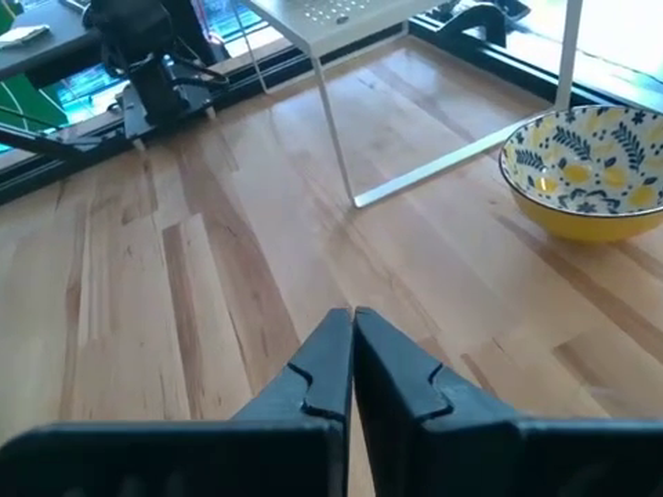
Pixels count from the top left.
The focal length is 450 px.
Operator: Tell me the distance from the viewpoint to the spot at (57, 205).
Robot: 55.2cm
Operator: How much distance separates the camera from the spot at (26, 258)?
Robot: 48.2cm
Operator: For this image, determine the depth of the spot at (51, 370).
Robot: 35.5cm
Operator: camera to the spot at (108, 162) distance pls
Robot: 60.4cm
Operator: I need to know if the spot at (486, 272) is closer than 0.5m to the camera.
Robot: yes
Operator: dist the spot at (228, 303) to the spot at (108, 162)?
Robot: 36.7cm
